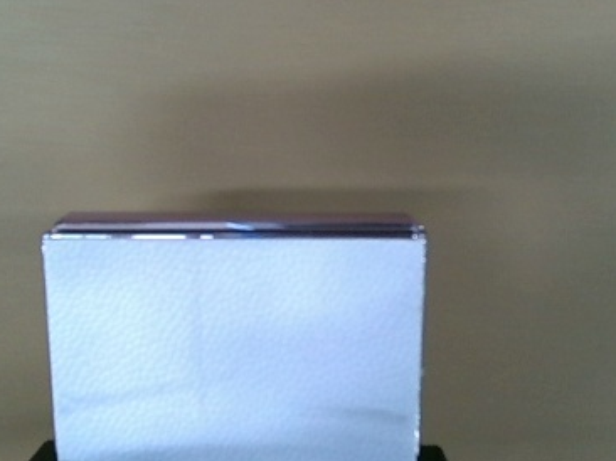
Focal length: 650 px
Query: Does point (477, 27) appear deeper in the image than point (271, 376)? True or false?
Result: True.
Query: What's the distance to point (47, 64) from the camera position? A rough figure will do. Reply in plain English.
Result: I'd estimate 18 centimetres.
Query: Is point (441, 418) or point (344, 443) the nearer one? Reply in plain English.
Result: point (344, 443)
